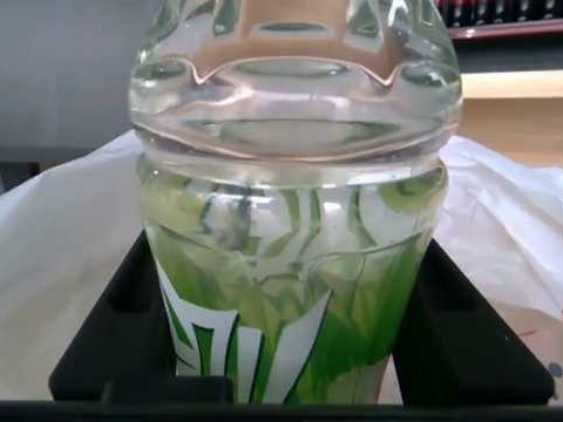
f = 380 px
Prompt: How far away from the viewer does the spot at (477, 160) sit in cm? A rough figure will do. Answer in JSON.
Response: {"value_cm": 20}

Prompt: Depth reading at the spot at (510, 181) in cm? A rough figure will do. Answer in JSON.
Response: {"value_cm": 20}

Prompt: Distance of the spot at (20, 129) from the lens in cm? A rough figure will do. Answer in JSON.
Response: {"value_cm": 36}

Prompt: How far does the spot at (109, 60) lie from the point of view of this shot in cm? A rough figure will do. Answer in JSON.
Response: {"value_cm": 34}

Prompt: What's the distance from my viewpoint to the spot at (73, 31) in cm? A rough figure will do. Answer in JSON.
Response: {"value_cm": 35}

